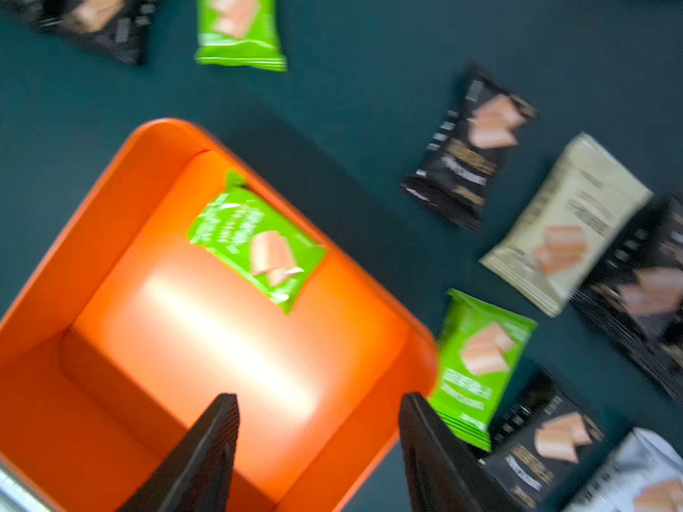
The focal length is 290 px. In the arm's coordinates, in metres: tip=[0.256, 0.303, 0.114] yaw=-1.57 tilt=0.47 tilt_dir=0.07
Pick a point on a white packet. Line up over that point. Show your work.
White packet: at (590, 196)
Spot straight below the gripper: (312, 333)
Error right in the image ≈ 0.174 m
Error up in the image ≈ 0.085 m
Image right, in the arm's axes = (cos(yaw), sin(yaw)) = (cos(-1.57), sin(-1.57)) = (0.001, -1.000)
Image up, in the arm's axes = (-sin(yaw), cos(yaw)) = (1.000, 0.001)
Move = error right * image right + error up * image up = 0.174 * (0.001, -1.000) + 0.085 * (1.000, 0.001) = (0.085, -0.174) m
New position = tip + move = (0.256, 0.303) + (0.085, -0.174) = (0.341, 0.129) m
Distance to move = sqrt(0.085^2 + (-0.174)^2) = 0.194 m
Already lined up (within 0.02 m)? 0.194 >= 0.02, so no
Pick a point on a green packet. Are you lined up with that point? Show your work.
Green packet: at (251, 237)
Spot straight below the gripper: (312, 333)
Error right in the image ≈ -0.038 m
Error up in the image ≈ 0.060 m
Image right, in the arm's axes = (cos(yaw), sin(yaw)) = (cos(-1.57), sin(-1.57)) = (0.001, -1.000)
Image up, in the arm's axes = (-sin(yaw), cos(yaw)) = (1.000, 0.001)
Move = error right * image right + error up * image up = -0.038 * (0.001, -1.000) + 0.060 * (1.000, 0.001) = (0.060, 0.038) m
New position = tip + move = (0.256, 0.303) + (0.060, 0.038) = (0.316, 0.341) m
Distance to move = sqrt(0.060^2 + 0.038^2) = 0.071 m
Lined up (within 0.02 m)? 0.071 >= 0.02, so no
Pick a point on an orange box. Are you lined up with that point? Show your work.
Orange box: at (134, 329)
Spot straight below the gripper: (312, 333)
Error right in the image ≈ -0.126 m
Error up in the image ≈ 0.000 m
Image right, in the arm's axes = (cos(yaw), sin(yaw)) = (cos(-1.57), sin(-1.57)) = (0.001, -1.000)
Image up, in the arm's axes = (-sin(yaw), cos(yaw)) = (1.000, 0.001)
Move = error right * image right + error up * image up = -0.126 * (0.001, -1.000) + 0.000 * (1.000, 0.001) = (0.000, 0.126) m
New position = tip + move = (0.256, 0.303) + (0.000, 0.126) = (0.256, 0.429) m
Distance to move = sqrt(0.000^2 + 0.126^2) = 0.126 m
Lined up (within 0.02 m)? 0.126 >= 0.02, so no
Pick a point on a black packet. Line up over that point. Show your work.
Black packet: at (473, 141)
Spot straight below the gripper: (312, 333)
Error right in the image ≈ 0.101 m
Error up in the image ≈ 0.118 m
Image right, in the arm's axes = (cos(yaw), sin(yaw)) = (cos(-1.57), sin(-1.57)) = (0.001, -1.000)
Image up, in the arm's axes = (-sin(yaw), cos(yaw)) = (1.000, 0.001)
Move = error right * image right + error up * image up = 0.101 * (0.001, -1.000) + 0.118 * (1.000, 0.001) = (0.118, -0.101) m
New position = tip + move = (0.256, 0.303) + (0.118, -0.101) = (0.374, 0.202) m
Distance to move = sqrt(0.118^2 + (-0.101)^2) = 0.155 m
Already lined up (within 0.02 m)? 0.155 >= 0.02, so no
